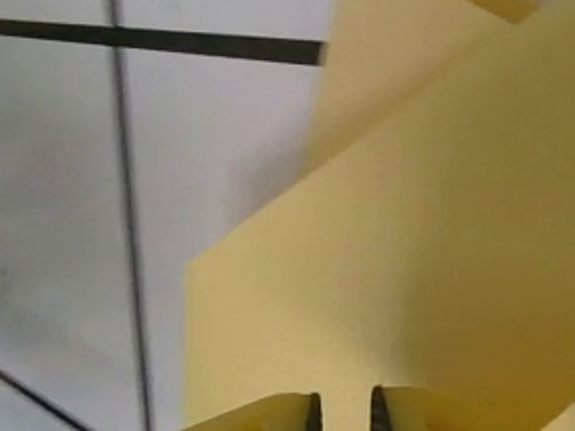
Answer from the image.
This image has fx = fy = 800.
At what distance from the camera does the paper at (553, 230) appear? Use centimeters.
Its depth is about 9.4 centimeters.

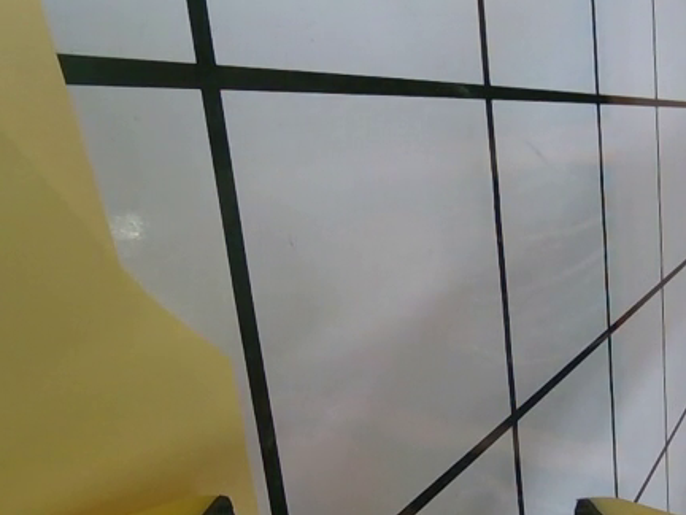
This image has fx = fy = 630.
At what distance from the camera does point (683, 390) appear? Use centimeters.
Its depth is about 39.2 centimeters.

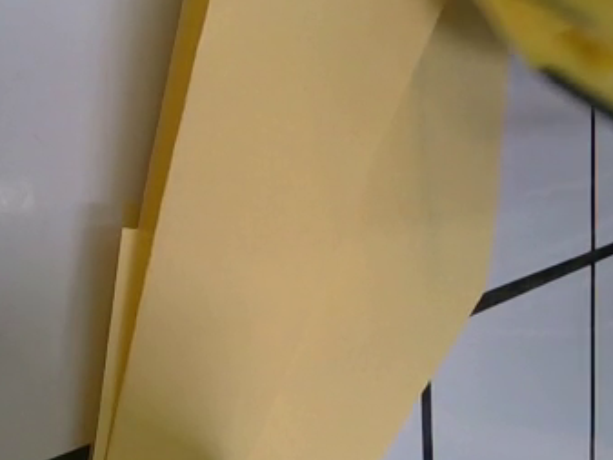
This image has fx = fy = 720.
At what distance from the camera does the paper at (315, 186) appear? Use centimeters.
Its depth is about 10.4 centimeters.

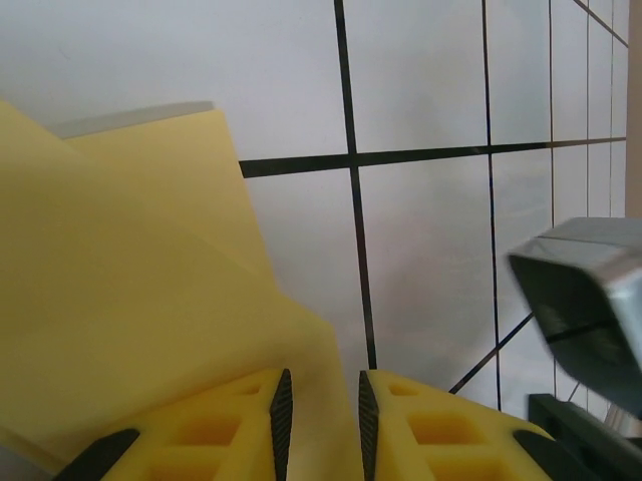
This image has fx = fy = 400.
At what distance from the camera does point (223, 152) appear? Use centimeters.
Its depth is about 8.6 centimeters.

